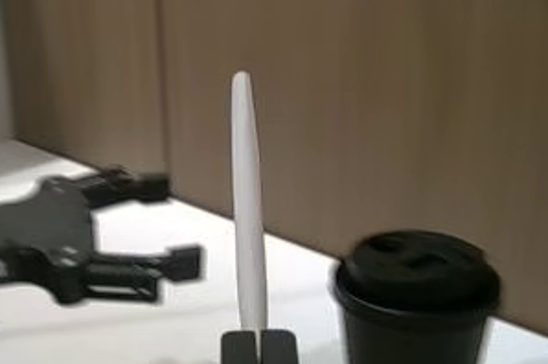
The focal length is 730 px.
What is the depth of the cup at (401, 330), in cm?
37.5
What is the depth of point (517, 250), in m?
0.49
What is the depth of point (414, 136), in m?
0.52
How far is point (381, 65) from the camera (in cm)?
52.3
